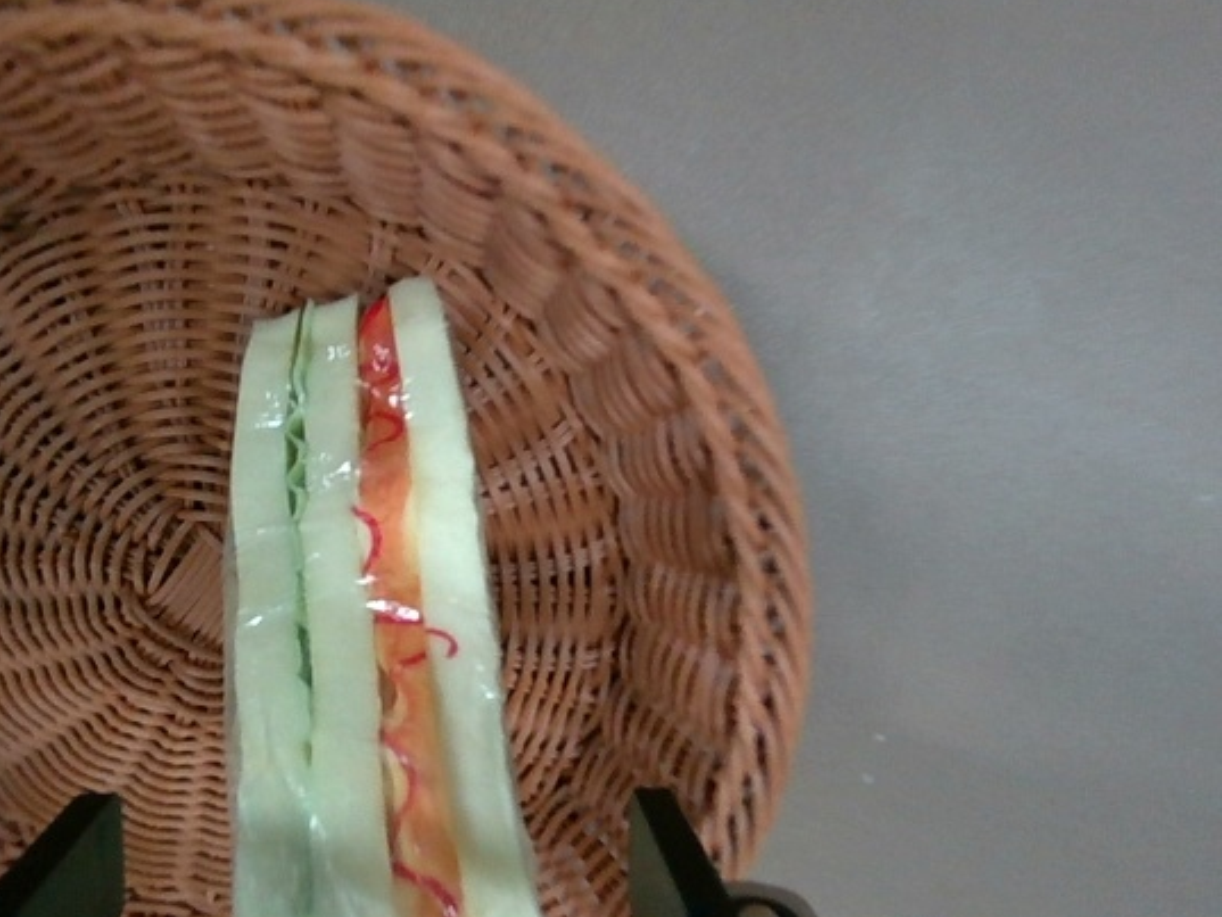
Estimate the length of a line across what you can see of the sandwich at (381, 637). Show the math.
Actual size ≈ 5.1 cm
Edges: (227, 646), (497, 631)
Size in pixels = √((497 − 227)² + (646 − 631)²) = 270 px
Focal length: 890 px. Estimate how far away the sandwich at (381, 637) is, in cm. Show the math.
Distance from the camera = focal length × actual size ÷ size in pixels = 890 × 5.1 ÷ 270 = 16.8 cm
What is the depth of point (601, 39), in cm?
22.0
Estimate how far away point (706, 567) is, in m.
0.204
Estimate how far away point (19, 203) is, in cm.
21.6
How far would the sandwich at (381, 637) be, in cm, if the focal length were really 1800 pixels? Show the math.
Distance from the camera = focal length × actual size ÷ size in pixels = 1800 × 5.1 ÷ 270 = 34.0 cm
